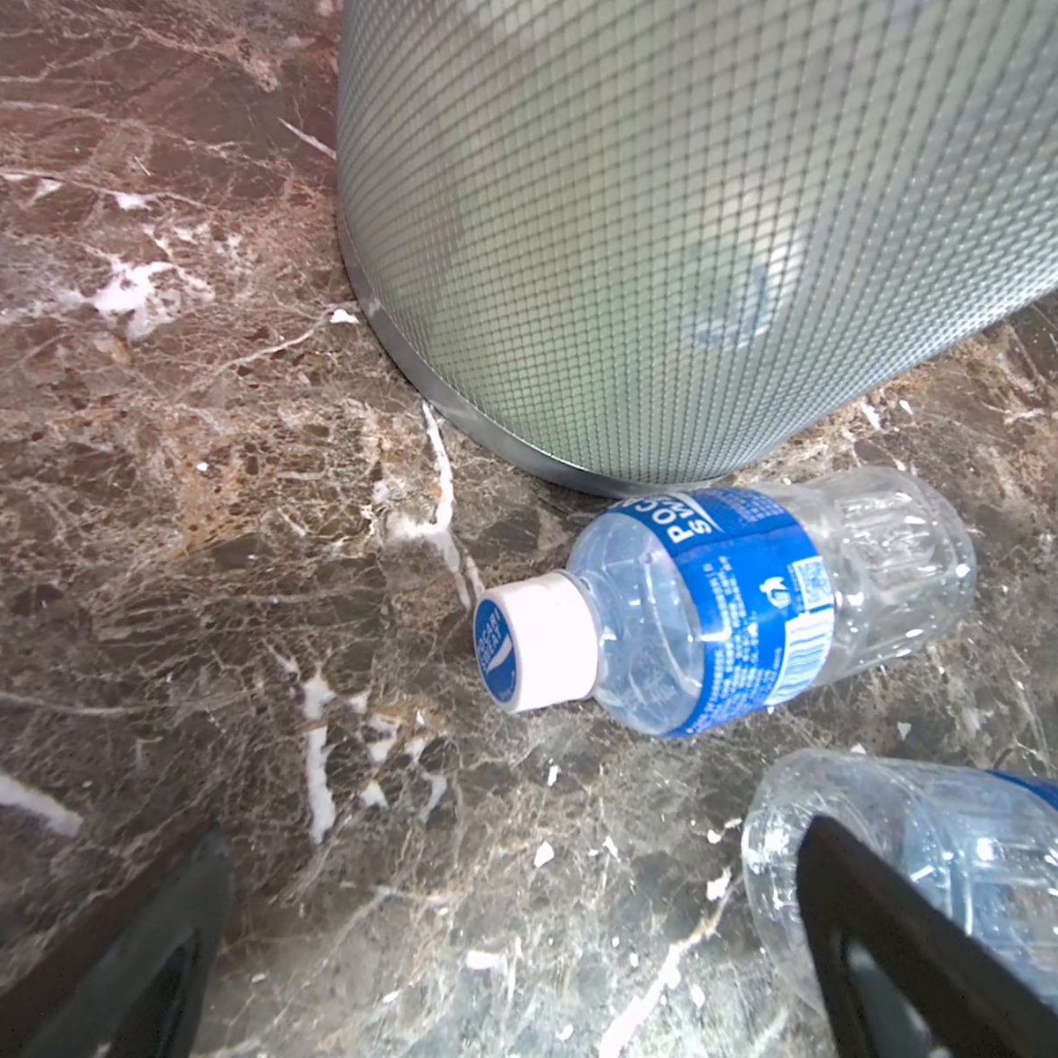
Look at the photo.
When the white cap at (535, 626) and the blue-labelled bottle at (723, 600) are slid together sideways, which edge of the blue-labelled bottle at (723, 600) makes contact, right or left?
Left.
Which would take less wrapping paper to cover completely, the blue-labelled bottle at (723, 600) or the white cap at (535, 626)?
The white cap.
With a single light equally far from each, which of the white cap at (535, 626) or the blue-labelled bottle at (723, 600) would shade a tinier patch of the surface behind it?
The white cap.
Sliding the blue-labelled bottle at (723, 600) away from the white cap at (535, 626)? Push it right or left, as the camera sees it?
Right.
